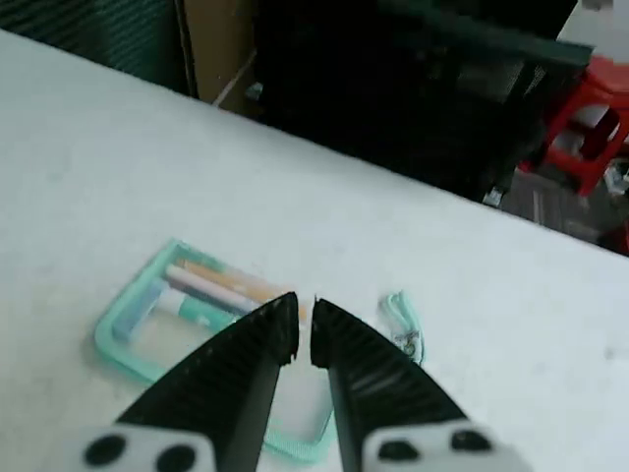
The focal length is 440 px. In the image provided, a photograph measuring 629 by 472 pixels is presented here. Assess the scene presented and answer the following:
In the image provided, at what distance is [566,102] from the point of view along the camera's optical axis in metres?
1.605

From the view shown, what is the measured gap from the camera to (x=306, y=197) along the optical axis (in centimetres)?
52.6

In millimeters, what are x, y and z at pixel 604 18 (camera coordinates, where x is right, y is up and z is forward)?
(996, 776, 1569)

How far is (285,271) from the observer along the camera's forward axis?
1.485 feet

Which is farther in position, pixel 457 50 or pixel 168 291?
pixel 457 50

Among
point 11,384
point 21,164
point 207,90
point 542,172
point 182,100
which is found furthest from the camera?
point 542,172

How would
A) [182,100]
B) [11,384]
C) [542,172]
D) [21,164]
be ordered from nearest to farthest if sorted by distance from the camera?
[11,384] → [21,164] → [182,100] → [542,172]

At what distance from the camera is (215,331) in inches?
15.48

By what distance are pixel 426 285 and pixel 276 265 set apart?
0.528 feet

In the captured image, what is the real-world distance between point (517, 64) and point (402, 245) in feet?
0.806

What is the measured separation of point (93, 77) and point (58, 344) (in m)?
0.387

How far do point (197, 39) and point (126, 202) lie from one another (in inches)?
31.91

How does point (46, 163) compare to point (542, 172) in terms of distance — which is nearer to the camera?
point (46, 163)

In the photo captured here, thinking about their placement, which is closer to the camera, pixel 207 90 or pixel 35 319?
pixel 35 319

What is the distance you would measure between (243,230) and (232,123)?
18.2 centimetres

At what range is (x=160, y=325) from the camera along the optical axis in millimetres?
391

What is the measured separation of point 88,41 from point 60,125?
50.1cm

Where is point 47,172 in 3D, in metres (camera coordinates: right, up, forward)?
(-0.298, 0.069, 0.479)

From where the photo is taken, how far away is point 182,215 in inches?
18.68

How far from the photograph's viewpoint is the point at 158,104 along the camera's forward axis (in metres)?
0.582

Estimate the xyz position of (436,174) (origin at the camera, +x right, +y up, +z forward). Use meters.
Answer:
(0.188, 0.104, 0.743)

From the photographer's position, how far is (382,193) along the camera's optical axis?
0.556 m

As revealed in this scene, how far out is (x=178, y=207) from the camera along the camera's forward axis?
480 millimetres
